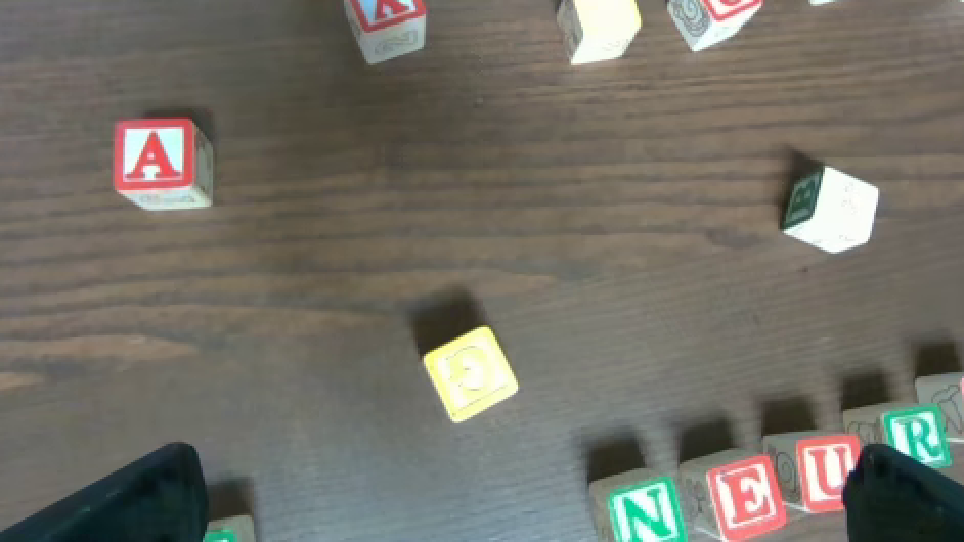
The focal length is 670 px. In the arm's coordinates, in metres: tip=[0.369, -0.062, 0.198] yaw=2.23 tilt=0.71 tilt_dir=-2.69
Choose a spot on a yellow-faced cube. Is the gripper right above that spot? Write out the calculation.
Yellow-faced cube: at (471, 377)
Spot straight below the gripper: (433, 433)
Error right in the image ≈ 0.013 m
Error up in the image ≈ 0.023 m
Image right, in the arm's axes = (cos(yaw), sin(yaw)) = (cos(2.23), sin(2.23)) = (-0.612, 0.790)
Image up, in the arm's axes = (-sin(yaw), cos(yaw)) = (-0.790, -0.612)
Move = error right · image right + error up · image up = 0.013 · (-0.612, 0.790) + 0.023 · (-0.790, -0.612) = (-0.026, -0.004) m
Goal = tip + move = (0.369, -0.062) + (-0.026, -0.004) = (0.343, -0.066) m
Distance to move = √((-0.026)² + (-0.004)²) = 0.026 m
Lined up (within 0.02 m)? 0.026 ≥ 0.02, so no
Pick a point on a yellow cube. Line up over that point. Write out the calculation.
Yellow cube: at (600, 21)
Spot straight below the gripper: (433, 433)
Error right in the image ≈ 0.067 m
Error up in the image ≈ 0.187 m
Image right, in the arm's axes = (cos(yaw), sin(yaw)) = (cos(2.23), sin(2.23)) = (-0.612, 0.790)
Image up, in the arm's axes = (-sin(yaw), cos(yaw)) = (-0.790, -0.612)
Move = error right · image right + error up · image up = 0.067 · (-0.612, 0.790) + 0.187 · (-0.790, -0.612) = (-0.189, -0.062) m
Goal = tip + move = (0.369, -0.062) + (-0.189, -0.062) = (0.180, -0.124) m
Distance to move = √((-0.189)² + (-0.062)²) = 0.199 m
Lined up before the move (within 0.02 m)? 0.199 ≥ 0.02, so no
